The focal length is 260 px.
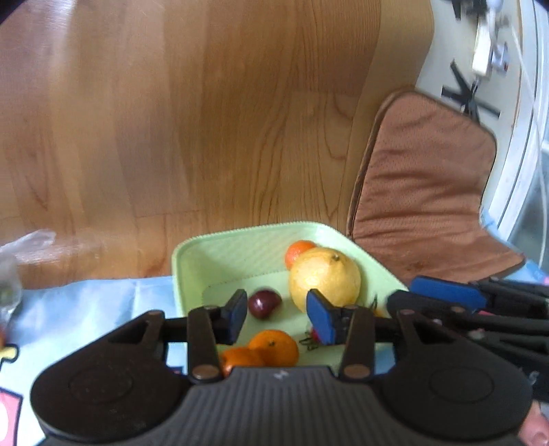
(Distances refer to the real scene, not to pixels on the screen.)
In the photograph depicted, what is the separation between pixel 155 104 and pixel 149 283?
18.5cm

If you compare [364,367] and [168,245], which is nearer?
[364,367]

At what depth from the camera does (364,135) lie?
301 millimetres

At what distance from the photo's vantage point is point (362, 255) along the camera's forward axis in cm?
24.2

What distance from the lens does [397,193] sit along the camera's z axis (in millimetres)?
346

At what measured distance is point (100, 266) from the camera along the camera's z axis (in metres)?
0.252

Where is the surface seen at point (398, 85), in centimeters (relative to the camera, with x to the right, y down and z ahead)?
(15.1, -19.3, 26.2)

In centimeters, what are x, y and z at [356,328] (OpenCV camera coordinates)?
(2.7, 3.3, 8.4)

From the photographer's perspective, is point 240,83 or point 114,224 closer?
point 240,83

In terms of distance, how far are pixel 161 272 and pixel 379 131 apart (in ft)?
1.035

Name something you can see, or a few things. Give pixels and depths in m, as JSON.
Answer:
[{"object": "wooden board", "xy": [206, 120], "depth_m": 0.231}, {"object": "pale green tray", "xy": [192, 254], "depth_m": 0.240}, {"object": "big yellow citrus", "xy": [324, 276], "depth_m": 0.202}, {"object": "dark plum", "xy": [264, 304], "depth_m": 0.217}, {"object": "blue cartoon-print cloth", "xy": [85, 302], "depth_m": 0.204}]

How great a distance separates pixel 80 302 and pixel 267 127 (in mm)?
278

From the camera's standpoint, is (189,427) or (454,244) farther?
(454,244)

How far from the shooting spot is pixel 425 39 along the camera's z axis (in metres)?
0.212

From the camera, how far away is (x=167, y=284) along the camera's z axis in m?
0.250

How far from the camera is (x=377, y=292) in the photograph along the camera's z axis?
218 millimetres

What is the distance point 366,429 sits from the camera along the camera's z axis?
3.8 centimetres

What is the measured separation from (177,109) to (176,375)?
23.7 centimetres
